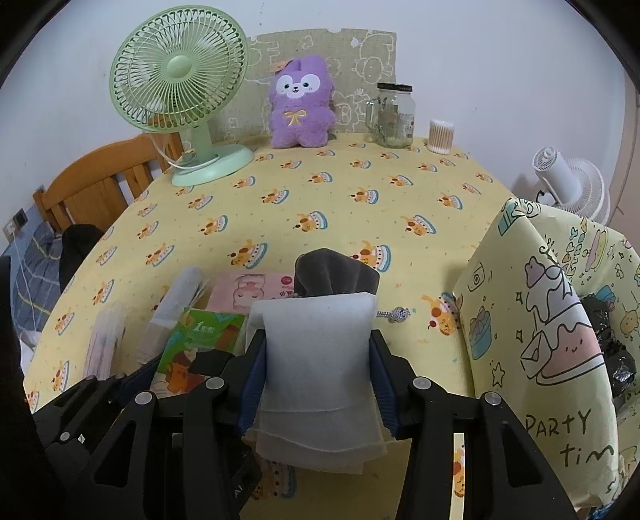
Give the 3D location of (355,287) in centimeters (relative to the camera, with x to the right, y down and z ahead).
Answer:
(2.2, 0.8, 14.5)

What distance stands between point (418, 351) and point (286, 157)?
400 mm

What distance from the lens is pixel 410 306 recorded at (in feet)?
0.582

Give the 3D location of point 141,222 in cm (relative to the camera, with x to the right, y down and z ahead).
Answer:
(-27.3, -7.9, 30.3)

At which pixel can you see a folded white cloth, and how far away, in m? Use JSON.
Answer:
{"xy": [318, 360], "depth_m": 0.104}

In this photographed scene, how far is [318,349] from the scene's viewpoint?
0.105 meters

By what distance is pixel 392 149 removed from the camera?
0.434 metres

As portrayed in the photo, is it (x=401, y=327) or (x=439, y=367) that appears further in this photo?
(x=401, y=327)

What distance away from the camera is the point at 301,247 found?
0.762 ft

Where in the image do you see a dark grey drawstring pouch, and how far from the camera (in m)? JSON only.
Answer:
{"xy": [334, 276], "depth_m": 0.142}

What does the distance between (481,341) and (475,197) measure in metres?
0.264

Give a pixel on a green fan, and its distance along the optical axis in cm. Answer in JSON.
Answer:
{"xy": [180, 100], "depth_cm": 24.2}

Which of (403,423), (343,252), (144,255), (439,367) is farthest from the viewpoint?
(144,255)

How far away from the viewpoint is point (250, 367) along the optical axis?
0.085 meters

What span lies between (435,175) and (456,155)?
0.174 meters

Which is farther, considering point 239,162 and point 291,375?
point 239,162

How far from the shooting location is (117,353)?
153mm

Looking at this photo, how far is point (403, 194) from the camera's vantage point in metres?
0.298

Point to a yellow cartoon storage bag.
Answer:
[560,340]

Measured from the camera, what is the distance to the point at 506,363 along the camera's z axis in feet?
0.297

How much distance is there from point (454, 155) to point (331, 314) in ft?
1.700
